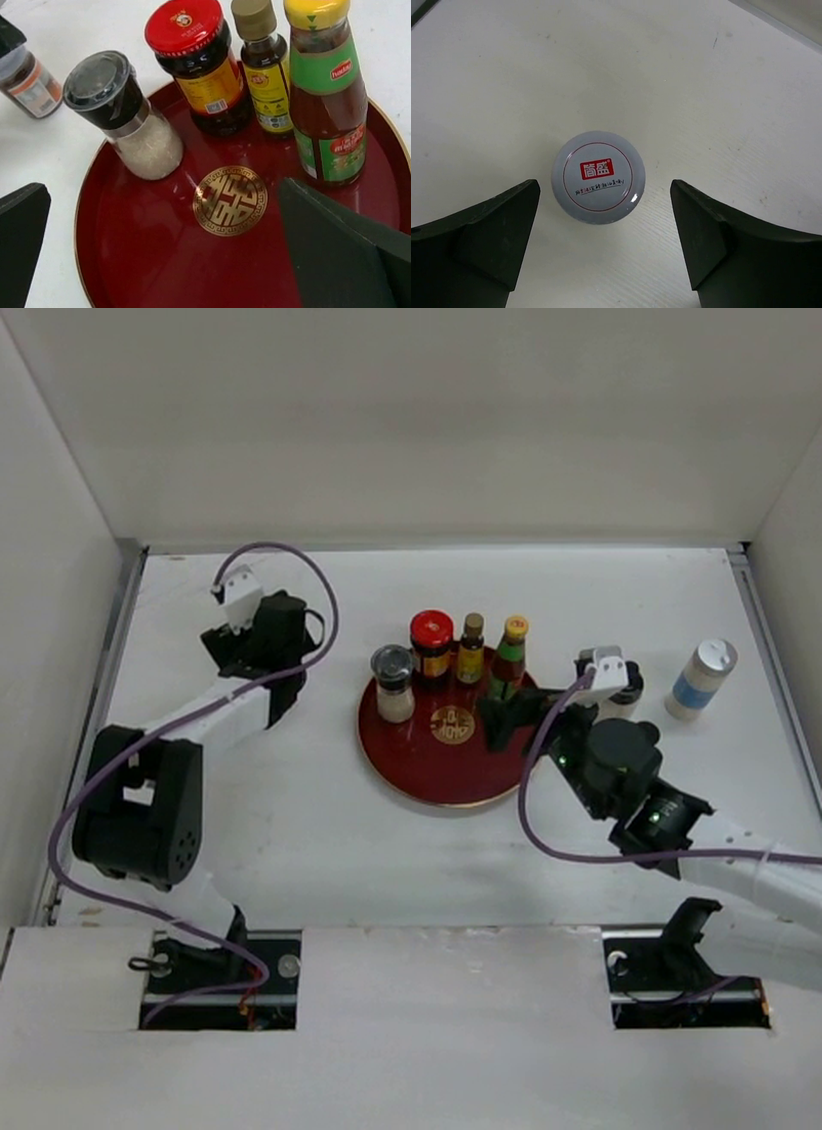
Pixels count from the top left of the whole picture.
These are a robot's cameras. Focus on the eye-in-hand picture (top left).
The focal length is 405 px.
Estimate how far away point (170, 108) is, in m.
0.457
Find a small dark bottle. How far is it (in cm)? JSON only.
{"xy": [265, 60], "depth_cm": 30.6}
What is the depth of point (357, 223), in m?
0.097
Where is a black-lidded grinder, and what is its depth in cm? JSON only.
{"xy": [122, 115], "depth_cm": 33.2}
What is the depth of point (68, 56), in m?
0.594
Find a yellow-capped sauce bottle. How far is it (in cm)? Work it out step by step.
Pixel: (326, 83)
Endpoints: (290, 82), (360, 78)
Size in the image = sqrt((360 - 290)^2 + (82 - 78)^2) = 70 px
Real size: about 4.2 cm
Distance from the camera = focal length * real size / size in the image = 405 * 4.2 / 70 = 24.3 cm
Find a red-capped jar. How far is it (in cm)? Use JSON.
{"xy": [195, 61], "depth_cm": 31.9}
